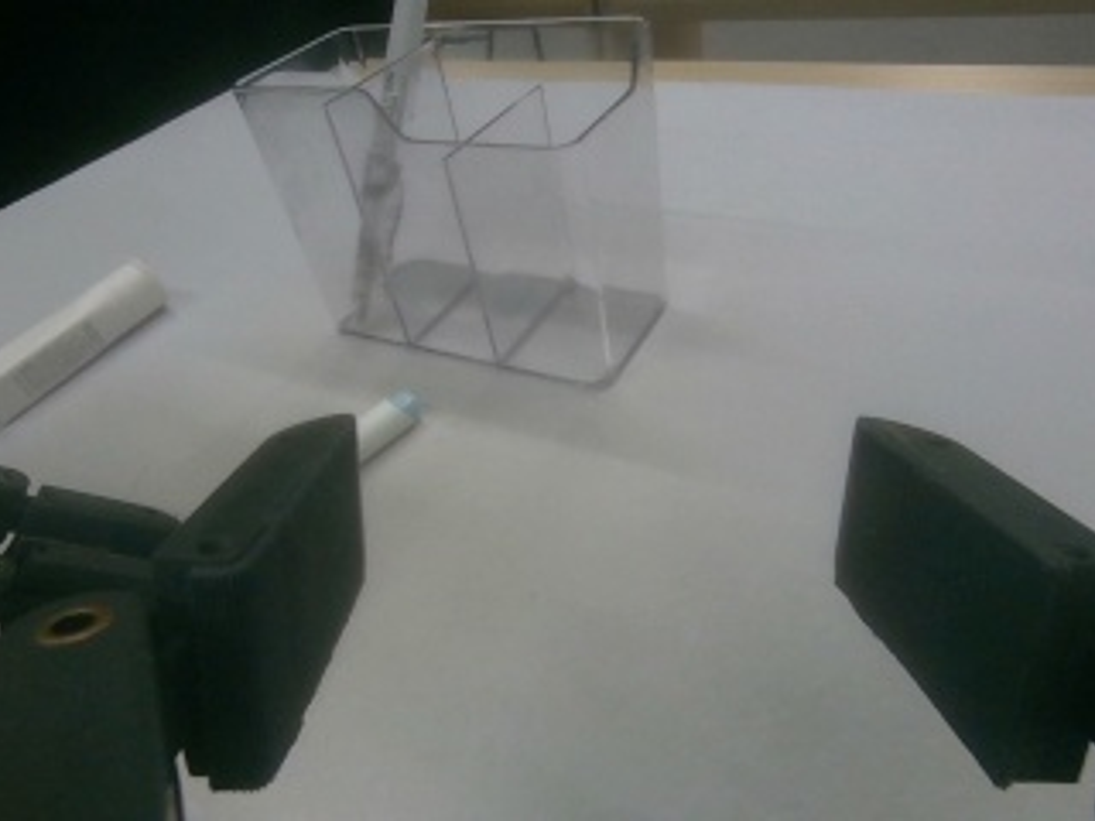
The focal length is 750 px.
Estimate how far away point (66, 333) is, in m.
0.315
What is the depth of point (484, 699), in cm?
18.0
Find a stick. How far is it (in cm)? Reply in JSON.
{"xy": [63, 340], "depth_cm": 31.5}
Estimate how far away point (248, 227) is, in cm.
40.8
